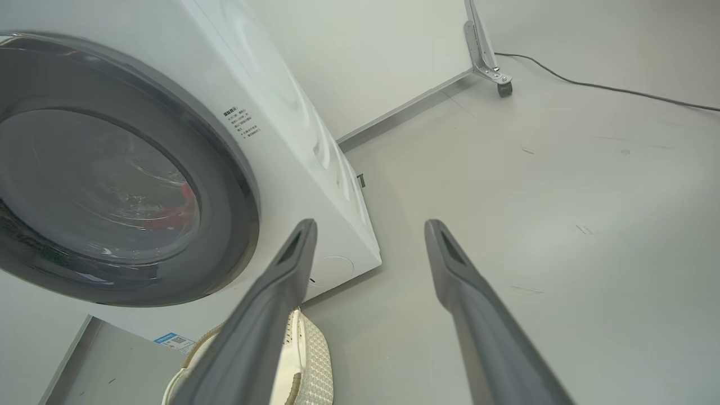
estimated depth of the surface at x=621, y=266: 0.417 m
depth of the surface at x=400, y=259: 0.633 m
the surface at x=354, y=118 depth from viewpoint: 0.995 m
